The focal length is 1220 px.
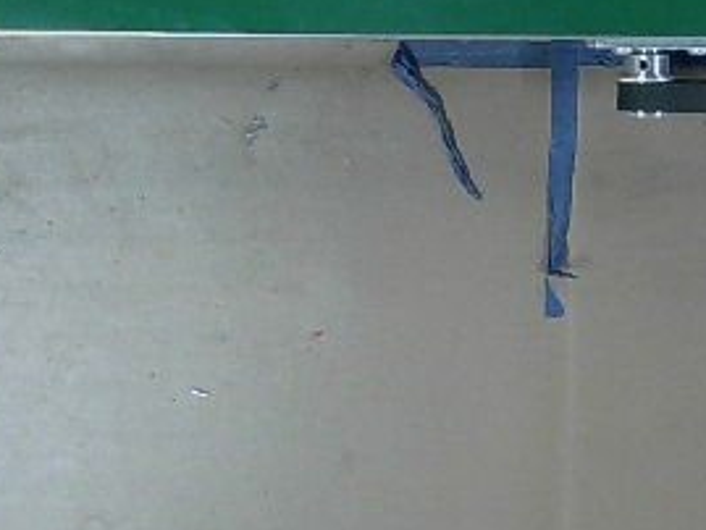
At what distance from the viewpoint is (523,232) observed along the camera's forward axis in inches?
18.40

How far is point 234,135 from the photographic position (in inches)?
18.51

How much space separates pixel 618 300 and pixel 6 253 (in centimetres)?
23.9

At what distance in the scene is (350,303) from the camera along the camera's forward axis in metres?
0.48

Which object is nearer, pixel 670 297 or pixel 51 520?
pixel 670 297

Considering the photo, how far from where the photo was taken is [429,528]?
495 millimetres

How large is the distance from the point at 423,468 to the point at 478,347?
5.4 centimetres

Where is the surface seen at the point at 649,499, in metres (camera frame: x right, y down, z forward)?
(0.117, 0.093, 0.484)

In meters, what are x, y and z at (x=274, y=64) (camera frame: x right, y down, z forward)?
(-0.030, -0.076, 0.463)

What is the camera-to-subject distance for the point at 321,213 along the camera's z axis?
1.553 feet

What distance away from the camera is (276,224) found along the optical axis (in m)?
0.48

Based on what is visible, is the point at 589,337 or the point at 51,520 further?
the point at 51,520

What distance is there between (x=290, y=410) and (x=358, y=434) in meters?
0.03

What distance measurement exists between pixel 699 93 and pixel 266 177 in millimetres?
168

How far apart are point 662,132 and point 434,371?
0.420 ft

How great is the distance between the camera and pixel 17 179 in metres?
0.48

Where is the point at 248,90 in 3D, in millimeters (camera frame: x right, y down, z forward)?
(-40, -67, 466)

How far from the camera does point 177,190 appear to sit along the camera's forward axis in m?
0.48

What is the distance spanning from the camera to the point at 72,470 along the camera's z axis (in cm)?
50.4

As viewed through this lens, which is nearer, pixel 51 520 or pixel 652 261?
pixel 652 261

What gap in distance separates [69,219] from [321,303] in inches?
4.06
